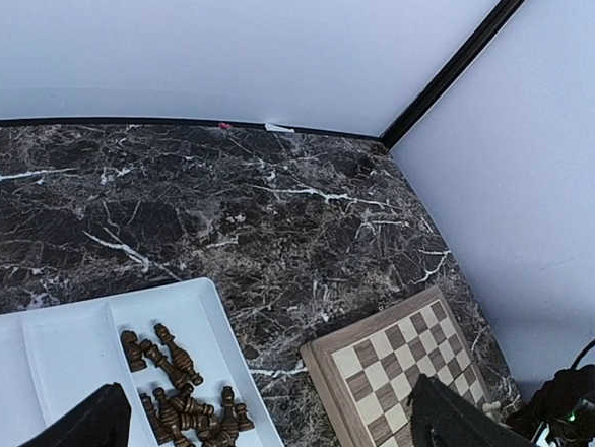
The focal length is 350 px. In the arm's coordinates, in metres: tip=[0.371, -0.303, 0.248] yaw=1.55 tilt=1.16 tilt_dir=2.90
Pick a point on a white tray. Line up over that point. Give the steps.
White tray: pixel (19, 367)
Spot straight below the gripper: (151, 435)
Offset right in the image ≈ -0.123 m
Offset up in the image ≈ 0.033 m
Image right, in the arm's axes = (cos(yaw), sin(yaw)) = (cos(1.55), sin(1.55)) = (0.021, 1.000)
Image up, in the arm's axes = (-sin(yaw), cos(yaw)) = (-1.000, 0.021)
Move = offset right × image right + offset up × image up = -0.123 × (0.021, 1.000) + 0.033 × (-1.000, 0.021) = (-0.036, -0.122) m
New position = tip + move = (0.371, -0.303) + (-0.036, -0.122) = (0.335, -0.425) m
Length of the move = √((-0.036)² + (-0.122)²) = 0.127 m
Already lined up (within 0.02 m)? 0.127 ≥ 0.02, so no
